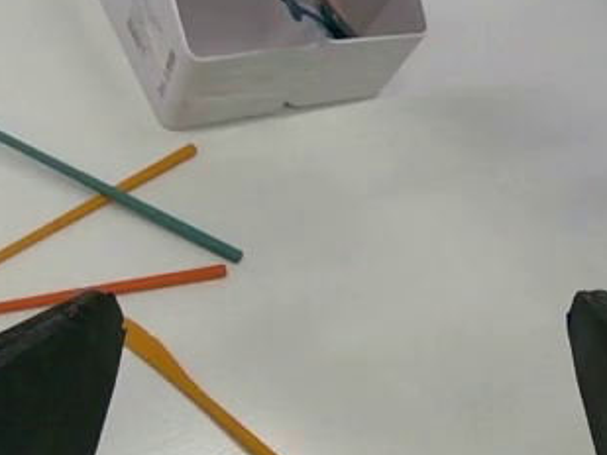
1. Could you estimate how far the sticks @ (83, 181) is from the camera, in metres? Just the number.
0.451
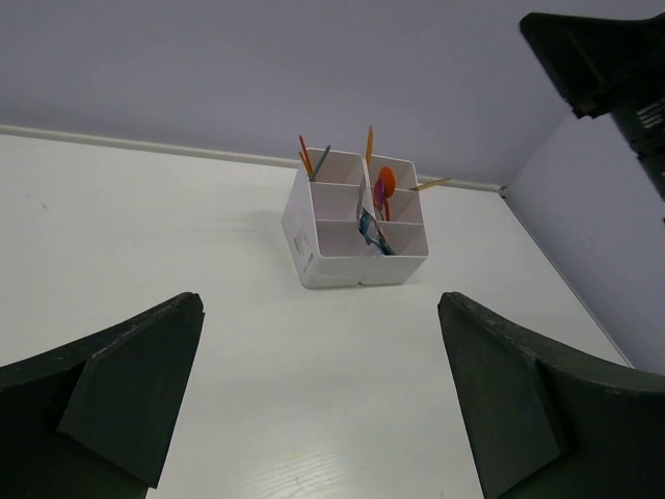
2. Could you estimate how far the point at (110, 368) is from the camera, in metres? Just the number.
0.091
